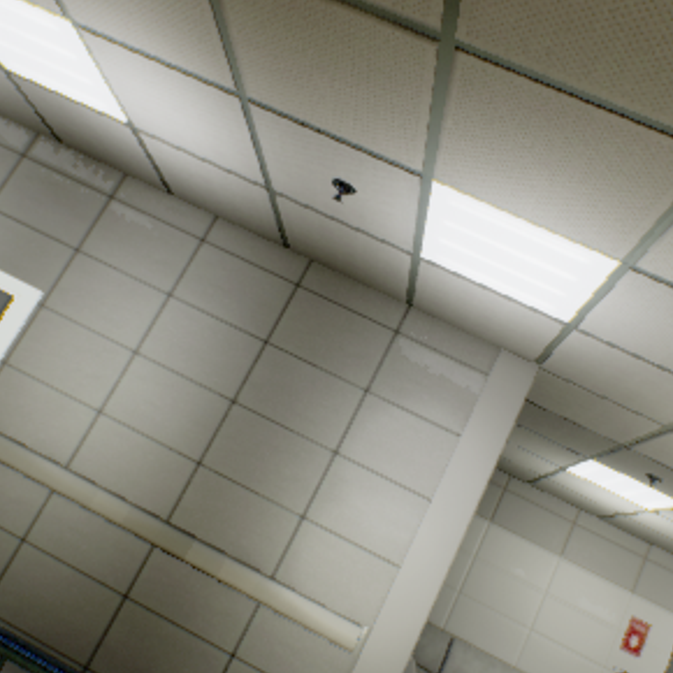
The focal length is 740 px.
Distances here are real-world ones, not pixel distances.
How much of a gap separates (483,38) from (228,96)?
65.7 inches

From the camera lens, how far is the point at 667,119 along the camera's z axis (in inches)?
92.9

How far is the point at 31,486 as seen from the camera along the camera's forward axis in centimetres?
523

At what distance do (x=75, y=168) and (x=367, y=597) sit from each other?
3900 millimetres

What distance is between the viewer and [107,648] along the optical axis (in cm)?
492

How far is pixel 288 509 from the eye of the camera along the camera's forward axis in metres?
5.09

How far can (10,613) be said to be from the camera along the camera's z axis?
501cm

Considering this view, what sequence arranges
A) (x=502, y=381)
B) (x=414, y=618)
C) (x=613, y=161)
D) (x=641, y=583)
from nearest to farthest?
(x=613, y=161)
(x=414, y=618)
(x=502, y=381)
(x=641, y=583)

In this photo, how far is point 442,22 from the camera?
2.48 m

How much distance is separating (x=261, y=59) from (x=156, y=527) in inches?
126

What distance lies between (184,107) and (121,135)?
1.10m

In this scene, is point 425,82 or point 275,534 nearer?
point 425,82

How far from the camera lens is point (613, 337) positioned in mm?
4144

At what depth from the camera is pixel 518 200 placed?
3.28 metres

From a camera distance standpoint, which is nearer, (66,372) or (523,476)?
(66,372)

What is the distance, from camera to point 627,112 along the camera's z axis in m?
2.44

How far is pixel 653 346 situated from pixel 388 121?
6.46ft

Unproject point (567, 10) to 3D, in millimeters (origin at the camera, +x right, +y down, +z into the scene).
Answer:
(684, -959, 2154)

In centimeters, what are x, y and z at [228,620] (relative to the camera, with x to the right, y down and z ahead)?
(-70, 187, 492)

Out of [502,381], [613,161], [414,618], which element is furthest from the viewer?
[502,381]

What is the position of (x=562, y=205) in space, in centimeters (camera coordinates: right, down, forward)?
(97, -56, 314)

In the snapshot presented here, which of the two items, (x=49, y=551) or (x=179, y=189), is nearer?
(x=49, y=551)

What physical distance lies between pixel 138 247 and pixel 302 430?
1890 millimetres
